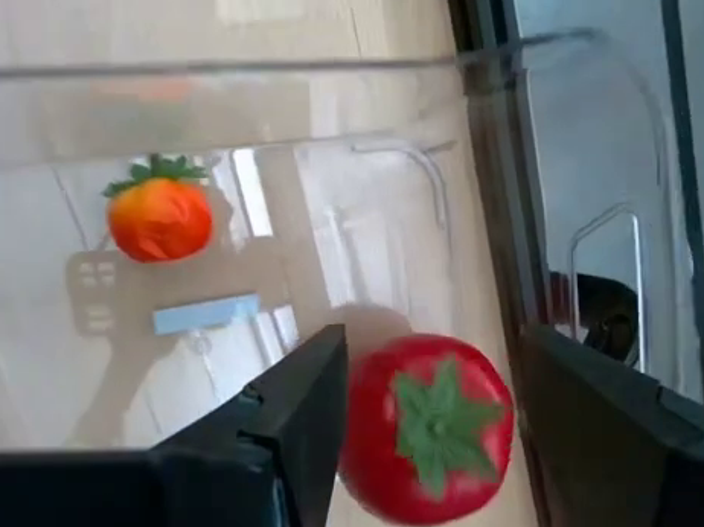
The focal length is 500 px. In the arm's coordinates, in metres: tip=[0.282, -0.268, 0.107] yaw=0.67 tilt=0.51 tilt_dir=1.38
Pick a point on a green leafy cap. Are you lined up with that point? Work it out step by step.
Green leafy cap: at (445, 419)
Spot straight below the gripper: (305, 307)
Offset right in the image ≈ 0.032 m
Offset up in the image ≈ -0.033 m
Image right, in the arm's axes = (cos(yaw), sin(yaw)) = (cos(0.67), sin(0.67)) = (0.784, 0.621)
Image up, in the arm's axes = (-sin(yaw), cos(yaw)) = (-0.621, 0.784)
Move = offset right * image right + offset up * image up = 0.032 * (0.784, 0.621) + (-0.033) * (-0.621, 0.784) = (0.046, -0.006) m
Target = tip + move = (0.282, -0.268) + (0.046, -0.006) = (0.328, -0.274) m
Length of the move = sqrt(0.046^2 + (-0.006)^2) = 0.046 m
Lined up (within 0.02 m)? 0.046 >= 0.02, so no
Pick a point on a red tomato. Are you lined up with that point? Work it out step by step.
Red tomato: at (424, 460)
Spot straight below the gripper: (305, 307)
Offset right in the image ≈ 0.025 m
Offset up in the image ≈ -0.046 m
Image right, in the arm's axes = (cos(yaw), sin(yaw)) = (cos(0.67), sin(0.67)) = (0.784, 0.621)
Image up, in the arm's axes = (-sin(yaw), cos(yaw)) = (-0.621, 0.784)
Move = offset right * image right + offset up * image up = 0.025 * (0.784, 0.621) + (-0.046) * (-0.621, 0.784) = (0.048, -0.021) m
Target = tip + move = (0.282, -0.268) + (0.048, -0.021) = (0.330, -0.289) m
Length of the move = sqrt(0.048^2 + (-0.021)^2) = 0.052 m
Lined up (within 0.02 m)? 0.052 >= 0.02, so no
